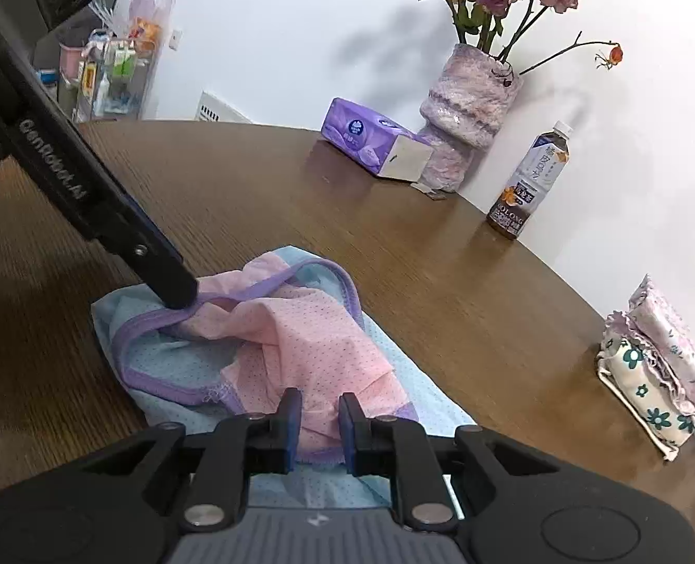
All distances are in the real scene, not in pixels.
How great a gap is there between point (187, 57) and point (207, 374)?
4.741 feet

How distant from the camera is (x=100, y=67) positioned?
123.0 cm

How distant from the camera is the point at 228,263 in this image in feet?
0.782

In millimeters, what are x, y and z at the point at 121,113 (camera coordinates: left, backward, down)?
(1001, -1431, -787)

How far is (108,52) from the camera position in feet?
3.823

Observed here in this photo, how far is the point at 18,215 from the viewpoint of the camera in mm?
185

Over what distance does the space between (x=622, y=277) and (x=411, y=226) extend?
39.4 centimetres

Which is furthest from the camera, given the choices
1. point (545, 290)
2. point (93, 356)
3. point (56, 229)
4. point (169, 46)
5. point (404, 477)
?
point (169, 46)

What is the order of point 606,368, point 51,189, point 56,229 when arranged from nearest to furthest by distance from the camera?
1. point 51,189
2. point 56,229
3. point 606,368

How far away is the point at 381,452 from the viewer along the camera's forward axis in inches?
3.45

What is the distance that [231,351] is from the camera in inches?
6.82

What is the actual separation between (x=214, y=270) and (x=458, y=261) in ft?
0.872

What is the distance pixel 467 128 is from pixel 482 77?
86 mm

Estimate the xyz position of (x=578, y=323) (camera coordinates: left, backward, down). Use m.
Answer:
(-0.309, -0.452, 0.050)

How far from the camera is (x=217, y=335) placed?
0.167m

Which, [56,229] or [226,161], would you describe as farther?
[226,161]

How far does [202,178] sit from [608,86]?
2.042ft

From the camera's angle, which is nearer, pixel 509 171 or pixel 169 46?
pixel 509 171

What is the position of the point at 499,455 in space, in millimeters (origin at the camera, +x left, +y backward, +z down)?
(-34, -75, 38)

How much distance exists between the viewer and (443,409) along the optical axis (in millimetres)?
208

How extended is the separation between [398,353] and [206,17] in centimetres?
140.4

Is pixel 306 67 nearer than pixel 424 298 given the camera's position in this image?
No

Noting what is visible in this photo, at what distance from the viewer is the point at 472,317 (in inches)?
12.66
